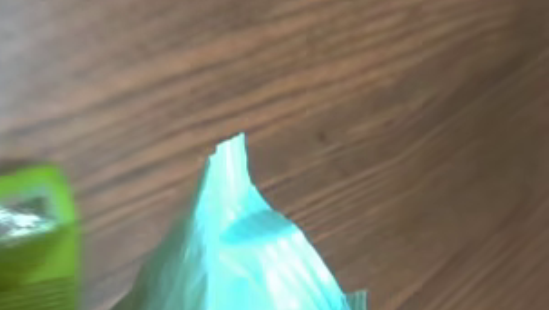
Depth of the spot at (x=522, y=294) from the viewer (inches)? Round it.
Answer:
about 15 in
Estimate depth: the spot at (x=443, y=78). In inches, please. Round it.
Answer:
about 13 in
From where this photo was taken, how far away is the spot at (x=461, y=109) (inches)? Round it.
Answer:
about 14 in
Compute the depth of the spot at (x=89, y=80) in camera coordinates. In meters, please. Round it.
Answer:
about 0.23 m
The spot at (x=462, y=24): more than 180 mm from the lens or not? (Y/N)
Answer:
Y
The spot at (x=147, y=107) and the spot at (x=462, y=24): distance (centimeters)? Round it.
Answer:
about 19 cm
